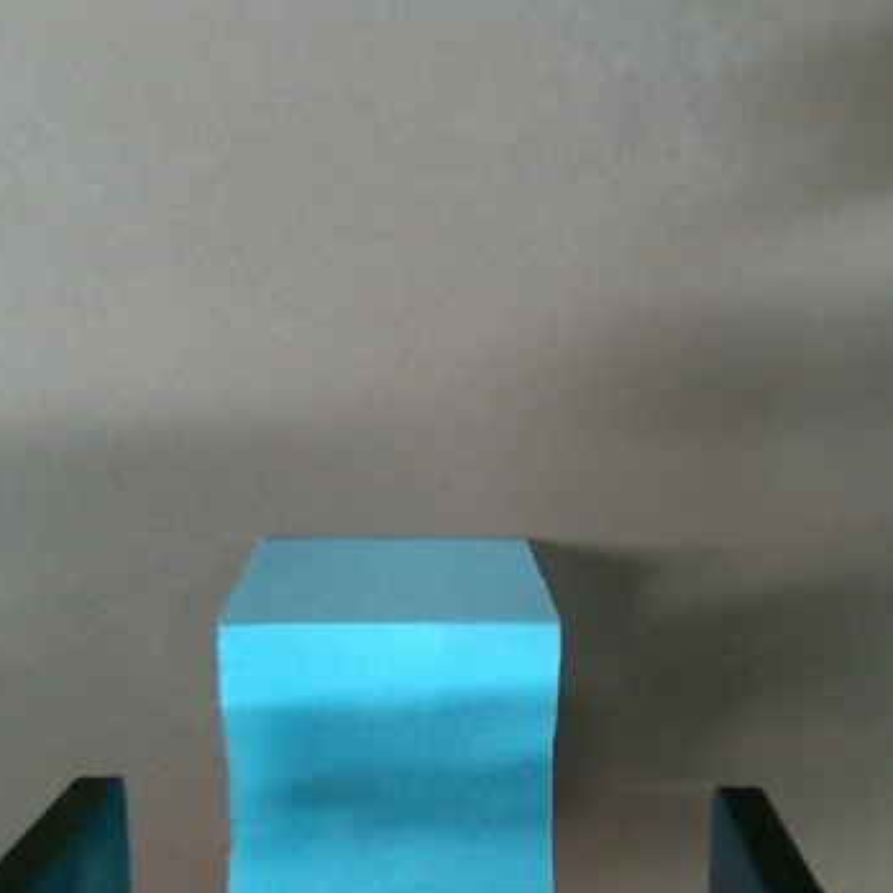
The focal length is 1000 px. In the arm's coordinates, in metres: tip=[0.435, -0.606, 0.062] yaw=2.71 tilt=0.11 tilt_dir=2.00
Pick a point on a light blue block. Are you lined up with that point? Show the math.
Light blue block: pixel (387, 666)
Spot straight below the gripper: (420, 814)
Gap right in the image ≈ -0.005 m
Gap up in the image ≈ 0.027 m
Image right, in the arm's axes = (cos(yaw), sin(yaw)) = (cos(2.71), sin(2.71)) = (-0.908, 0.418)
Image up, in the arm's axes = (-sin(yaw), cos(yaw)) = (-0.418, -0.908)
Move = gap right · image right + gap up · image up = -0.005 · (-0.908, 0.418) + 0.027 · (-0.418, -0.908) = (-0.007, -0.027) m
Target = tip + move = (0.435, -0.606) + (-0.007, -0.027) = (0.428, -0.633) m
Distance to move = √((-0.007)² + (-0.027)²) = 0.028 m
Lined up (within 0.02 m)? 0.028 ≥ 0.02, so no
